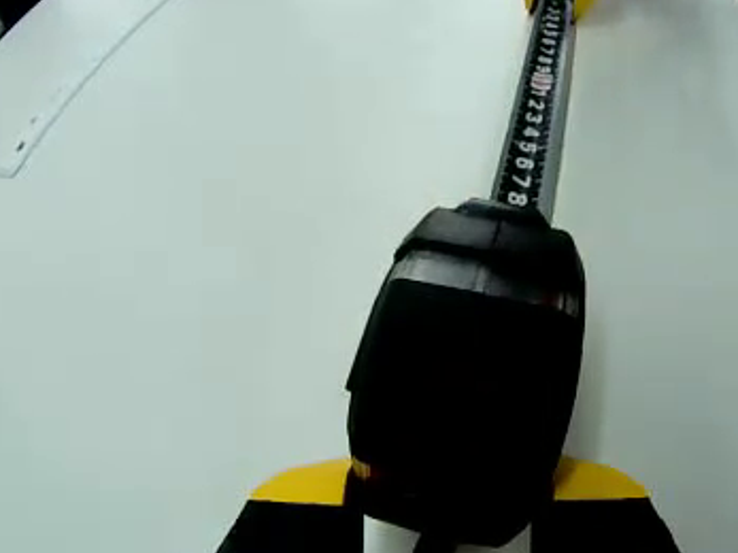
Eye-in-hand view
range to the point at (x=475, y=3) - 28 cm
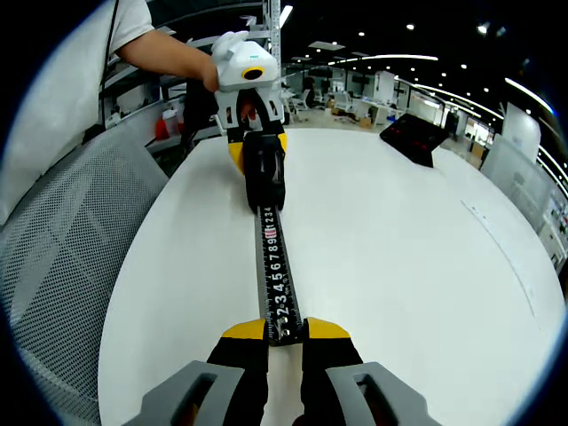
range to the blade at (x=275, y=284) - 14 cm
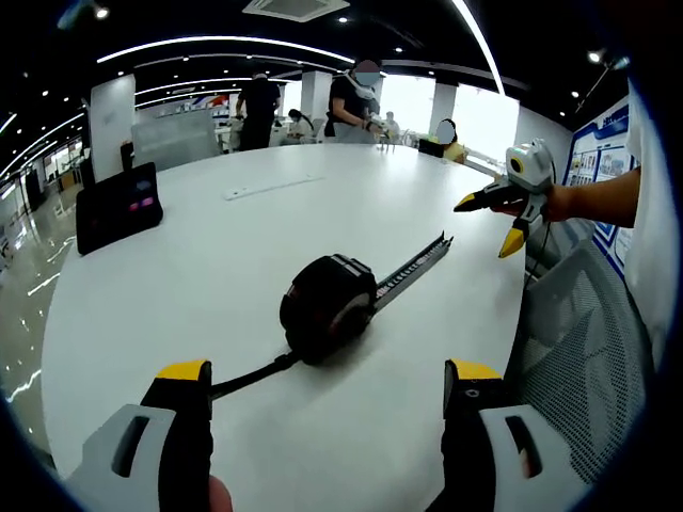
range to the case at (x=329, y=305) - 15 cm
